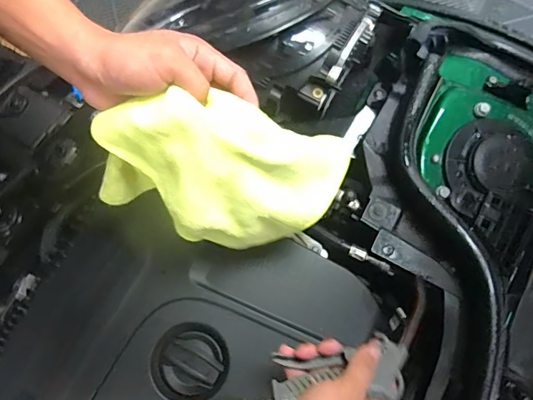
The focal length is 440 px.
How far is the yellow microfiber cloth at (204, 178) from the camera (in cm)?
39.6
